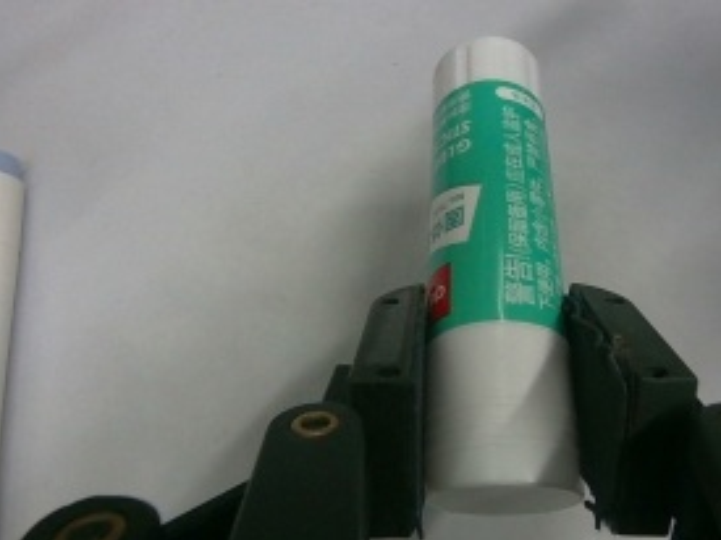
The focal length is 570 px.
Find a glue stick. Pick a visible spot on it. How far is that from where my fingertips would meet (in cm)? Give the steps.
Where the fingertips would meet: at (491, 353), depth ~ 11.4 cm
Glue stick: at (499, 452), depth ~ 7.3 cm
Forward = object depth - fingertip depth = 7.3 - 11.4 = -4.1 cm
Right of the fingertips ~ -0.2 cm
Down from the fingertips ~ 1.0 cm
Distance = sqrt(forward**2 + right**2 + down**2) = sqrt((-4.1)**2 + (-0.2)**2 + 1.0**2) = 4.2 cm
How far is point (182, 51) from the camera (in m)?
0.183
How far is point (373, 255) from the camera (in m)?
0.160
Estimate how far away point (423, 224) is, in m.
0.165
